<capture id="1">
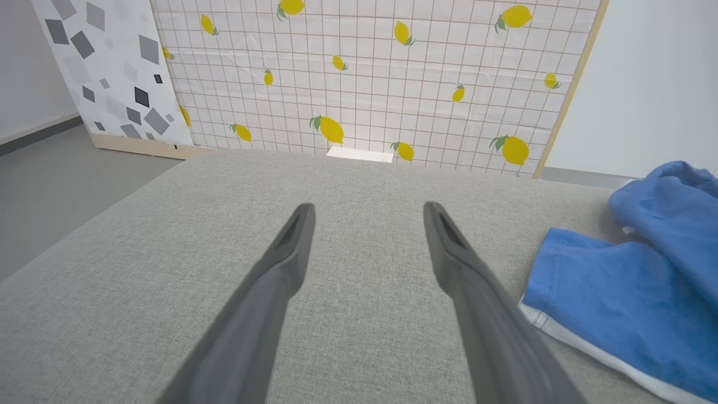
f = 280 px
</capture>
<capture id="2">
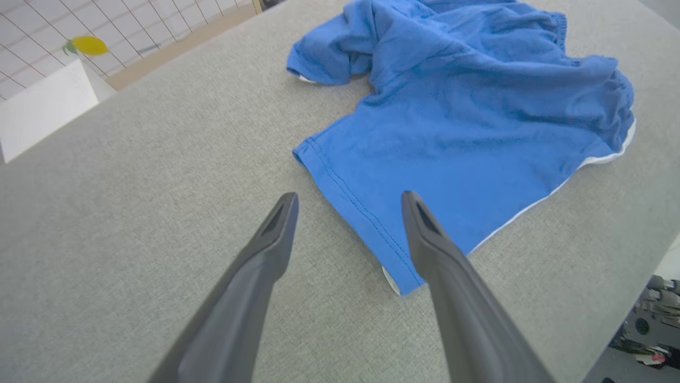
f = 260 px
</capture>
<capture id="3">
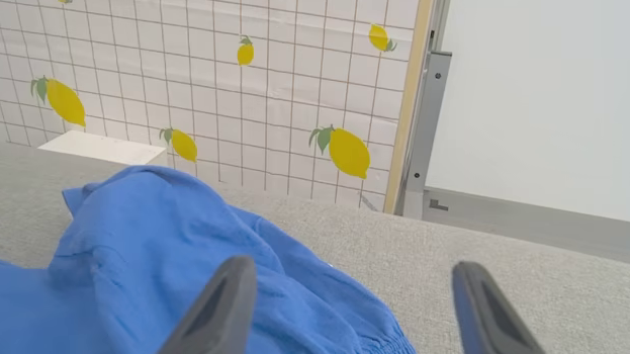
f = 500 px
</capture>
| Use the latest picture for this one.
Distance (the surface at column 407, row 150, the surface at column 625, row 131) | 43.7 centimetres. |
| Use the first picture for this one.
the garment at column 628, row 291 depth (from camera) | 18.8 centimetres. |
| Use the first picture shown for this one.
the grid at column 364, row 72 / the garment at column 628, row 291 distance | 77.9 centimetres. |
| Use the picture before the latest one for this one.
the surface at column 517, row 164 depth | 22.2 centimetres. |
